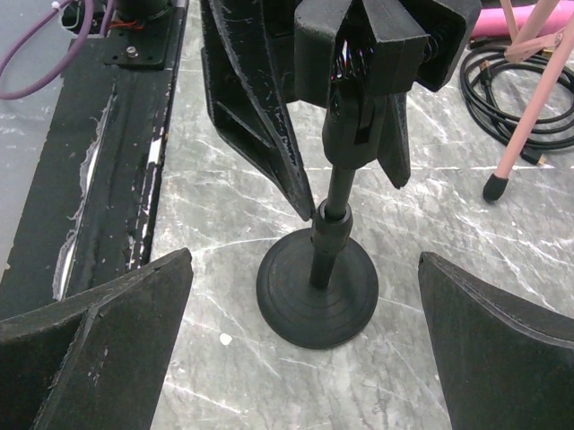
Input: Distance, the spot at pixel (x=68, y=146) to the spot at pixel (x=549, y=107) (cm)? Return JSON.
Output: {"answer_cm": 55.7}
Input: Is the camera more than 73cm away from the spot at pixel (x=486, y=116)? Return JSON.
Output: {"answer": false}
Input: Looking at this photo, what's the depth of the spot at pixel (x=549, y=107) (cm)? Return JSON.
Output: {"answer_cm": 45.6}
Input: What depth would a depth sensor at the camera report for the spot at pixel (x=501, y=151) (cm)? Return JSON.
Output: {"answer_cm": 42.5}
